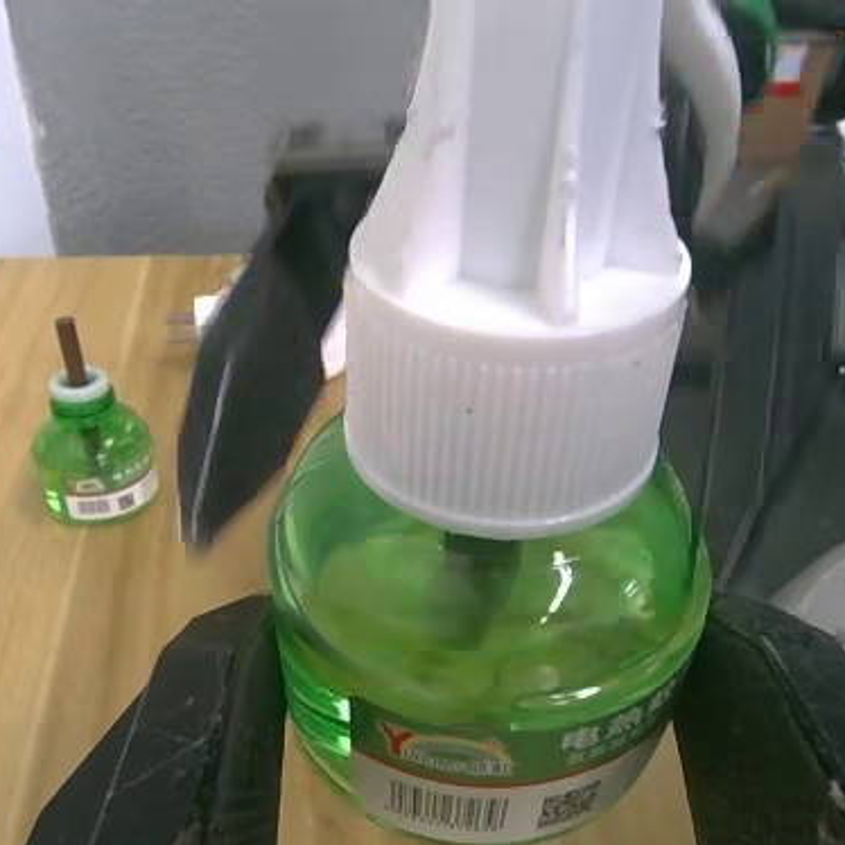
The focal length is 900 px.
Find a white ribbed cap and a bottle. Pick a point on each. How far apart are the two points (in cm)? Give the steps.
White ribbed cap: at (520, 260), depth ~ 6.0 cm
Bottle: at (93, 446), depth ~ 31.9 cm
Gap across the image ~ 11.5 cm
Depth gap = 31.9 - 6.0 = 25.9 cm
Straight-line distance = sqrt(gap across the image**2 + depth gap**2) = sqrt(11.5**2 + 25.9**2) = 28.3 cm
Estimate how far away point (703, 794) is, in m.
0.083
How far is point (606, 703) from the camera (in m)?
0.075
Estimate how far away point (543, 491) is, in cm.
6.5
